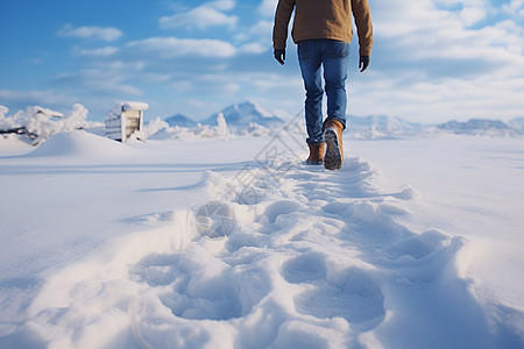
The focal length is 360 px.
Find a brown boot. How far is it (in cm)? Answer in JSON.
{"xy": [333, 144], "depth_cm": 230.8}
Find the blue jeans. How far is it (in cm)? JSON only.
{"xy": [314, 83], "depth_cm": 267.7}
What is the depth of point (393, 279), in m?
1.052
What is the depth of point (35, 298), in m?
0.942
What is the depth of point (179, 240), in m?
1.289
